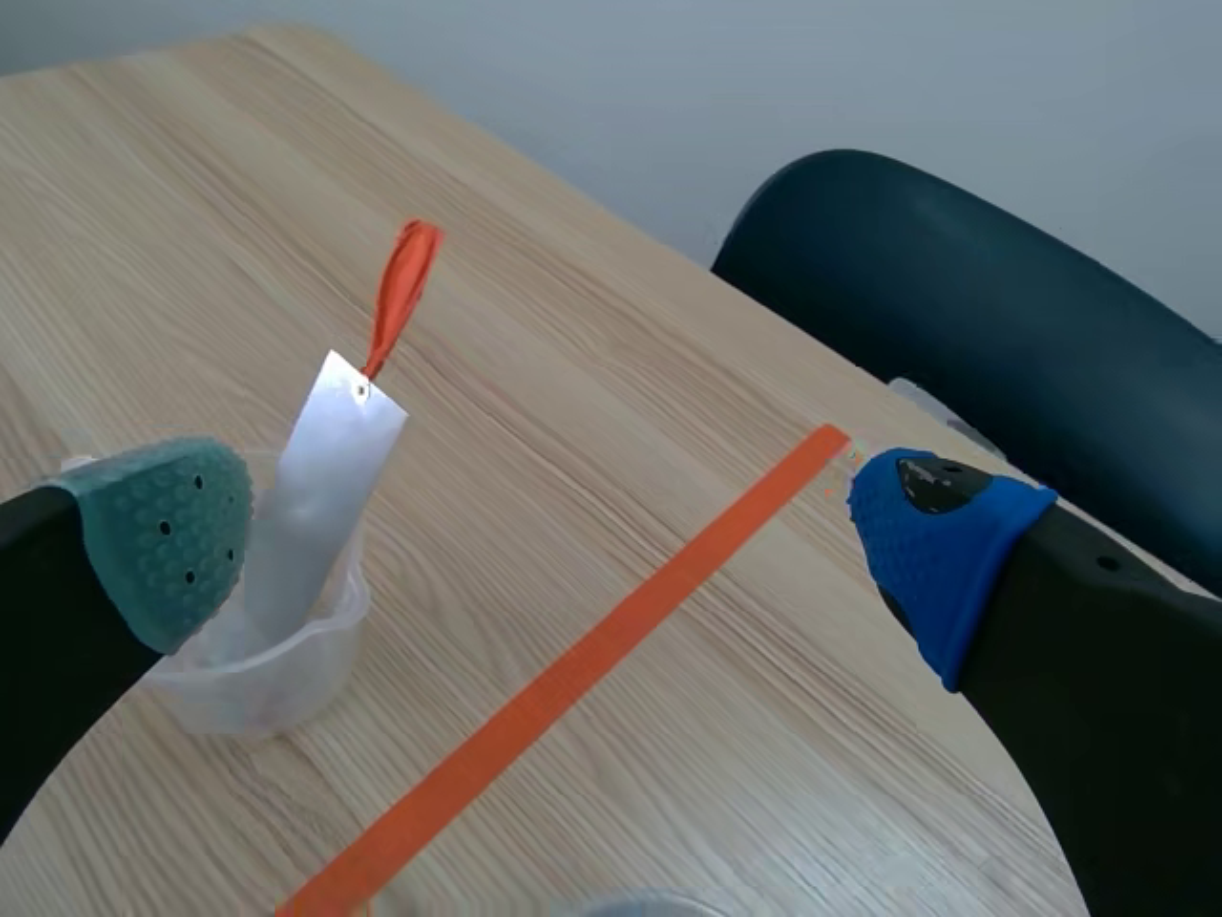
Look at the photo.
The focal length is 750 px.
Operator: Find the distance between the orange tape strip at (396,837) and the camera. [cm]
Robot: 28.2 cm
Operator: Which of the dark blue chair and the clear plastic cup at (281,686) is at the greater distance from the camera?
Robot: the dark blue chair
